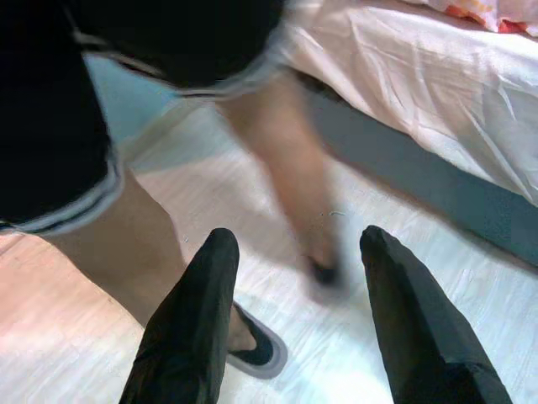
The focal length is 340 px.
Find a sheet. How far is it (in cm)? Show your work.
Position in the image: (450, 83)
Endpoints: (404, 132), (459, 20)
Apparent size = sqrt((459 - 404)**2 + (132 - 20)**2) = 125 px
Physical size ~ 19.8 cm
Depth = focal length * physical size / apparent size = 340 * 19.8 / 125 = 53.9 cm
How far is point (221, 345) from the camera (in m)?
0.076
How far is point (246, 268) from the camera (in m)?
0.741
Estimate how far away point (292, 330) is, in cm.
66.7
